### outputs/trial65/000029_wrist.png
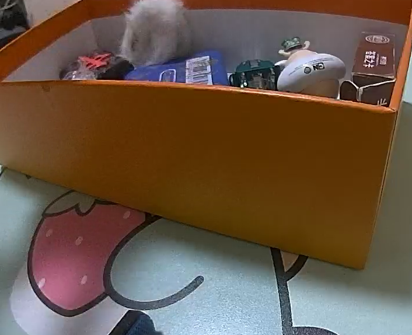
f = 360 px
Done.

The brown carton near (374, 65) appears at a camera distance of 15cm.
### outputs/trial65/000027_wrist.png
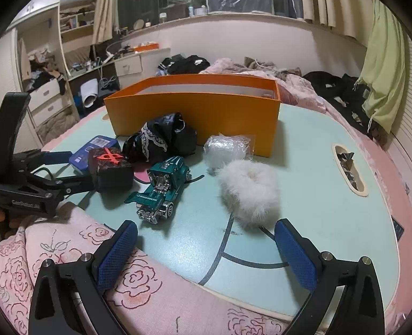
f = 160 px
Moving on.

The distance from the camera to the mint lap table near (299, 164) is 17cm.
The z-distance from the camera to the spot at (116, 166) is 15cm.
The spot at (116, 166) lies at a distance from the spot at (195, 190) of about 8cm.
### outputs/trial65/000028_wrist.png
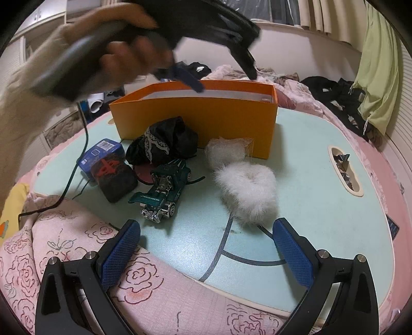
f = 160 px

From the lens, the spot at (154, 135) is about 17cm away.
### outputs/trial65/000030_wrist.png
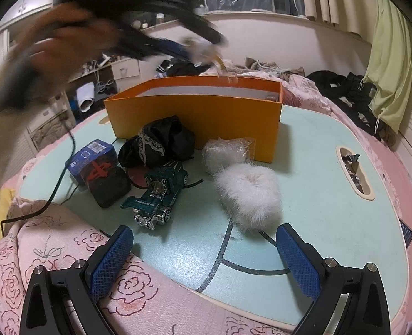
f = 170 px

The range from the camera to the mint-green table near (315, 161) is 18cm.
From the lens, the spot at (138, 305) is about 6cm away.
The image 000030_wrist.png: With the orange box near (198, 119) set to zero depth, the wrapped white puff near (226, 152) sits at -3cm.
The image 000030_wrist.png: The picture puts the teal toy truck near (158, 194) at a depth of 14cm.
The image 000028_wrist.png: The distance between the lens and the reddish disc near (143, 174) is 18cm.
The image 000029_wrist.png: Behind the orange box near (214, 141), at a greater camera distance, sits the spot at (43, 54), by 14cm.
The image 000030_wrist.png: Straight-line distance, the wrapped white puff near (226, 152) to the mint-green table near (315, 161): 12cm.
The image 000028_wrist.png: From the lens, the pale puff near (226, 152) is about 16cm away.
